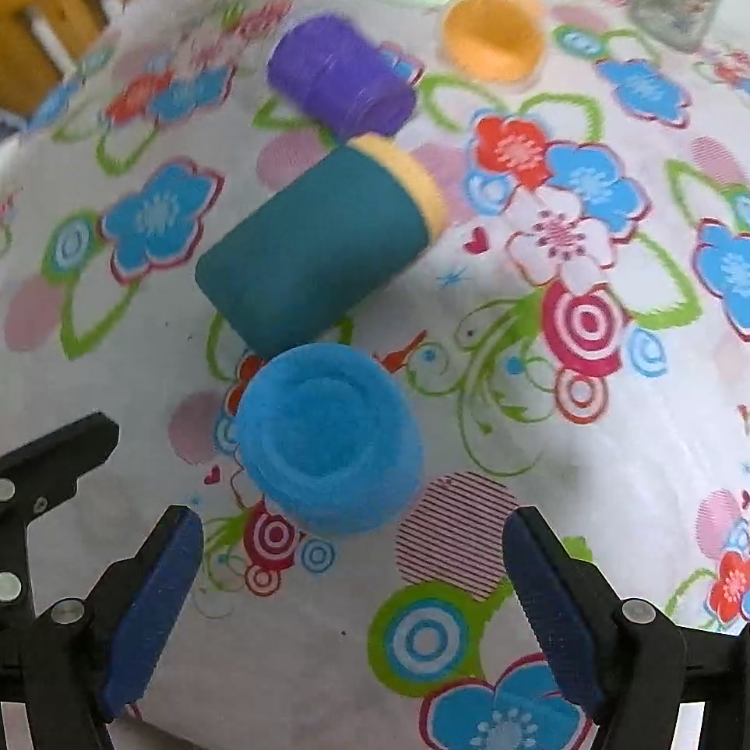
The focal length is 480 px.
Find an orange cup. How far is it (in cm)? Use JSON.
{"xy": [496, 33], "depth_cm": 25.3}
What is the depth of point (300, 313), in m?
0.205
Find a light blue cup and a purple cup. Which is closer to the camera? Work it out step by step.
Light blue cup: pixel (329, 436), depth ~ 14.5 cm
Purple cup: pixel (340, 74), depth ~ 22.6 cm
Depths: 14.5 < 22.6
Closer: light blue cup
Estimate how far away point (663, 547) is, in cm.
19.2
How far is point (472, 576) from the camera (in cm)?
20.1
